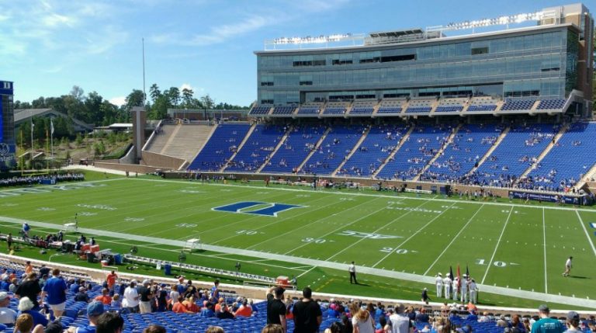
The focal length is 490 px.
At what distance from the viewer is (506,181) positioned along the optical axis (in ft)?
170

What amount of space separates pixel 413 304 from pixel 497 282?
7.22m

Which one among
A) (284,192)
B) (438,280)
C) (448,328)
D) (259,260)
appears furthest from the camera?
(284,192)

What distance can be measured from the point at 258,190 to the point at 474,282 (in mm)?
35899

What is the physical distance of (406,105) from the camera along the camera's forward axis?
71000mm

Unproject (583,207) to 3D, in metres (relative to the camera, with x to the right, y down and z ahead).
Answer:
(25.67, 3.69, 43.66)

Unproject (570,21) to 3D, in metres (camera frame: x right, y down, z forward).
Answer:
(35.14, -18.75, 62.84)

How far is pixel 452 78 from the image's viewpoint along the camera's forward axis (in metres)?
68.6

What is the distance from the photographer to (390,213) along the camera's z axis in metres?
40.2

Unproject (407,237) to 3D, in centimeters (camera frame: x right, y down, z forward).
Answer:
(708, 458, 3156)

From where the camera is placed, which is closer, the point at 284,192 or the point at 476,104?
the point at 284,192

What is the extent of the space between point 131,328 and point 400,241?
23.0m

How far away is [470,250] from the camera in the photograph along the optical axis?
28.2m

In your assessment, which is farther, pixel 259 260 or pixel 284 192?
pixel 284 192

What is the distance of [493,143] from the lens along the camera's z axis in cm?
5984

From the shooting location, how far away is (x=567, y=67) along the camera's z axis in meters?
60.2

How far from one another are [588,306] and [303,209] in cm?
2516

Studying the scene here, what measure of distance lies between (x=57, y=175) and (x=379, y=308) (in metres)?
58.4

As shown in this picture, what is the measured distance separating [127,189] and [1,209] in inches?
575

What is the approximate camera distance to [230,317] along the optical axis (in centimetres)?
1258

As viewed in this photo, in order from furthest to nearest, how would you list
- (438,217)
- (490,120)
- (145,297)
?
(490,120)
(438,217)
(145,297)

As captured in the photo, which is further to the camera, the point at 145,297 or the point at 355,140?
the point at 355,140

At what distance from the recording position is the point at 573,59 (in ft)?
204
